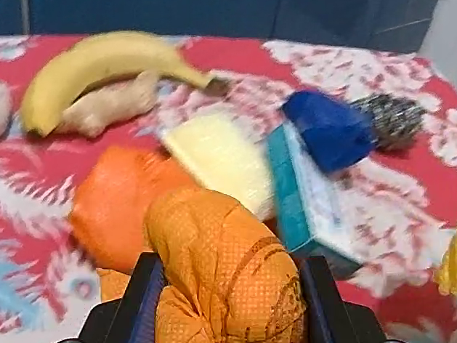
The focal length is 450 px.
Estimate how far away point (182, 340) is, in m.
0.10
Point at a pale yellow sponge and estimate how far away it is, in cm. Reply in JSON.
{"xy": [222, 155], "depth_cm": 28.1}
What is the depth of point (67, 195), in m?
0.26
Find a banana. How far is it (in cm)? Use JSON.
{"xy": [102, 75], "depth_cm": 33.3}
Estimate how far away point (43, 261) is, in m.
0.23
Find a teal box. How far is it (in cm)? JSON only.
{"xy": [306, 192], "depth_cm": 23.8}
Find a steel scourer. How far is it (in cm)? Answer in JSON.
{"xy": [393, 123], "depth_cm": 32.0}
